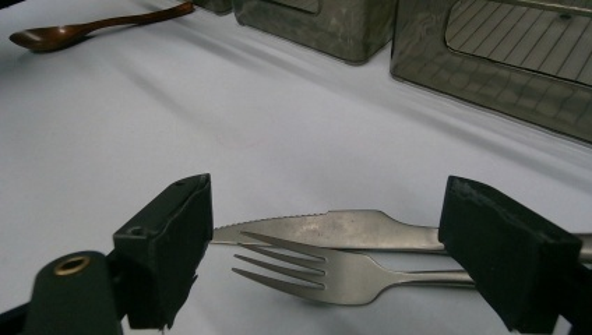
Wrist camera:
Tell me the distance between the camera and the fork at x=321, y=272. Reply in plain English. The camera sees the fork at x=321, y=272 at a depth of 0.133 meters.
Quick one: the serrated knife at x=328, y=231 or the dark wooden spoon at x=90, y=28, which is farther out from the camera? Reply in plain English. Of the dark wooden spoon at x=90, y=28 and the serrated knife at x=328, y=231, the more remote from the camera is the dark wooden spoon.
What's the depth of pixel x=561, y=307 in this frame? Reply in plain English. In camera coordinates, pixel x=561, y=307 has a depth of 0.061 meters.
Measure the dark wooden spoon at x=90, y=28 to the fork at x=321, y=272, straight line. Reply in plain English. From the dark wooden spoon at x=90, y=28 to the fork at x=321, y=272 it is 0.346 meters.
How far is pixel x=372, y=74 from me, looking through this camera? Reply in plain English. The distance from the camera to pixel x=372, y=74 is 0.216 meters.
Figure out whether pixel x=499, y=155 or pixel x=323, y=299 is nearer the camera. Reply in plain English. Of pixel x=323, y=299 and pixel x=499, y=155, the one in front from the camera's view is pixel x=323, y=299.
